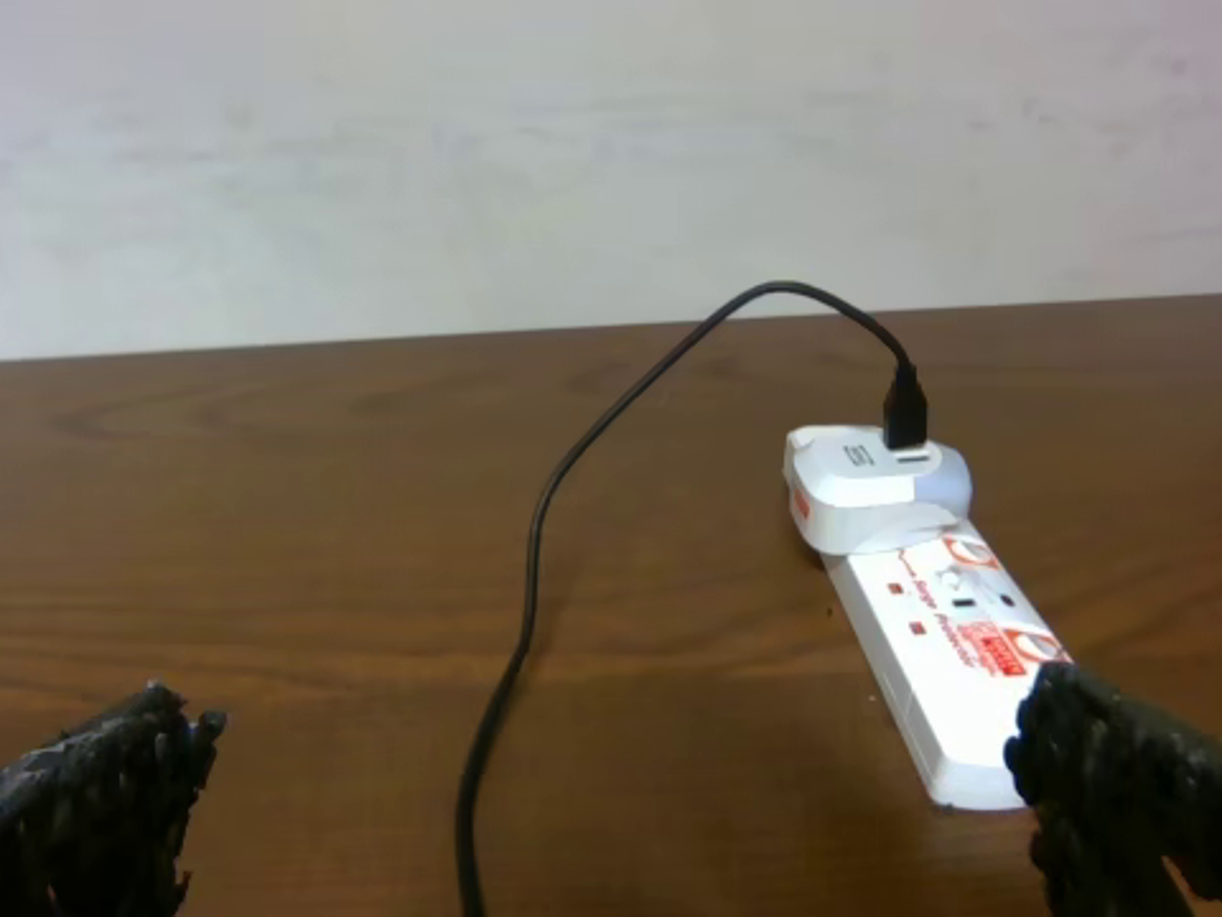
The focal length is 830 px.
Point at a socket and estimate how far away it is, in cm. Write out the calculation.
Location: (961, 648)
Edge pixels: (884, 699), (1046, 624)
Size in the image = √((1046 − 884)² + (699 − 624)²) = 179 px
True size ≈ 6.5 cm
Distance from the camera = focal length × true size ÷ size in the image = 830 × 6.5 ÷ 179 = 30.1 cm
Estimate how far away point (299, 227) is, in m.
0.572
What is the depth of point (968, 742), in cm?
25.7
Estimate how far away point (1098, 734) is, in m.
0.079
